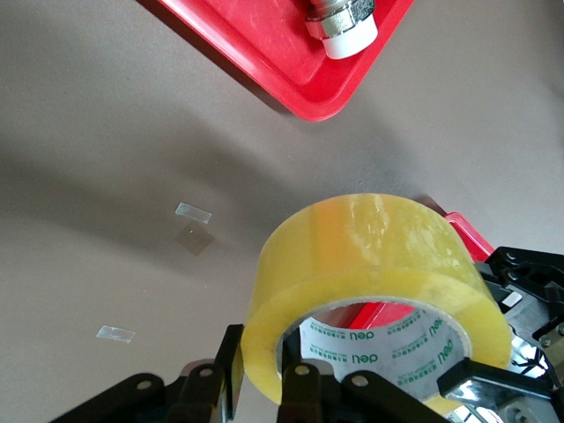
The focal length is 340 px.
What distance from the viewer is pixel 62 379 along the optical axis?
304 mm

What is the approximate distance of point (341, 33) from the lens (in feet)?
0.789

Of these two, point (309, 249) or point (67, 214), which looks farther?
point (67, 214)

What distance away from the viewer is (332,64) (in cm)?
28.7

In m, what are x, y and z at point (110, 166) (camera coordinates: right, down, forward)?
(-0.126, -0.035, 0.246)

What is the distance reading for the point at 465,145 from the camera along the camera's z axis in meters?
0.452

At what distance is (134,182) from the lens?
25.9cm

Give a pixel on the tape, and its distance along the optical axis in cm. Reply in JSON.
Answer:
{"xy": [379, 256], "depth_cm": 11.2}

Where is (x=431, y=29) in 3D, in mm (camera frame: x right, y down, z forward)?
(146, -185, 337)

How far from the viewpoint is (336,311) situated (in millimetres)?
474

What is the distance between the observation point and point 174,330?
34.4cm

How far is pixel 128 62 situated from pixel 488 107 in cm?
42.9

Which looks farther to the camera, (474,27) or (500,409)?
(474,27)

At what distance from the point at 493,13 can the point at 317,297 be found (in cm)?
41.5

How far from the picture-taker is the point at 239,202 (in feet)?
1.032

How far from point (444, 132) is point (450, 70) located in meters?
0.073

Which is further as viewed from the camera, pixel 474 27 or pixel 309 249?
pixel 474 27

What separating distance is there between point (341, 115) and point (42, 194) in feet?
0.834
